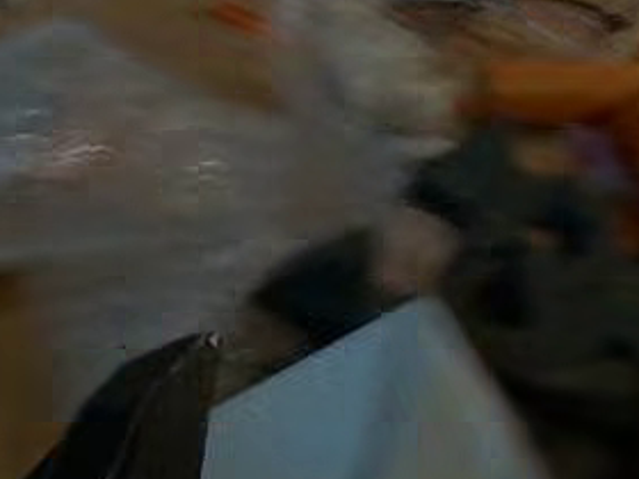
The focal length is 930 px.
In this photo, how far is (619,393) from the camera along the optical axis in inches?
9.54

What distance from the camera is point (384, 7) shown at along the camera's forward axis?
0.54 m

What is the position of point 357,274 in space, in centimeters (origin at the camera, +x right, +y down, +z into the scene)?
(1.1, 1.0, 26.1)

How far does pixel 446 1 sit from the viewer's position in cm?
55.7

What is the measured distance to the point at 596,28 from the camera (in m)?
0.58

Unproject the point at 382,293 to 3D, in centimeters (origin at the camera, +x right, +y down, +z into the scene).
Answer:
(1.8, 1.5, 25.8)

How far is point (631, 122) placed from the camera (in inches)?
15.67

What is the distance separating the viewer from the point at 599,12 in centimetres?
60.1

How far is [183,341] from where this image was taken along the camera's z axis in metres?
0.11

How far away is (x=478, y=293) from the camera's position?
257 millimetres

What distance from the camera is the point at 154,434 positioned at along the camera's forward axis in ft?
0.29
